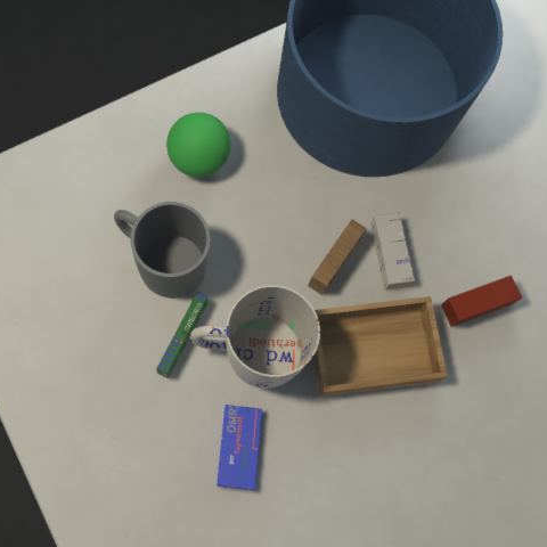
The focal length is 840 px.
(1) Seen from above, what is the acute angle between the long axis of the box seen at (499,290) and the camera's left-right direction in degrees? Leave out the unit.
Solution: 22
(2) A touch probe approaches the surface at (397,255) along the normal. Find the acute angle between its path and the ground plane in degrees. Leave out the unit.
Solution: 90
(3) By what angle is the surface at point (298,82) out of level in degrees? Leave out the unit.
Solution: 89
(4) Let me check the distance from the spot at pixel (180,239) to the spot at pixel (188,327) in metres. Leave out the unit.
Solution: 0.102
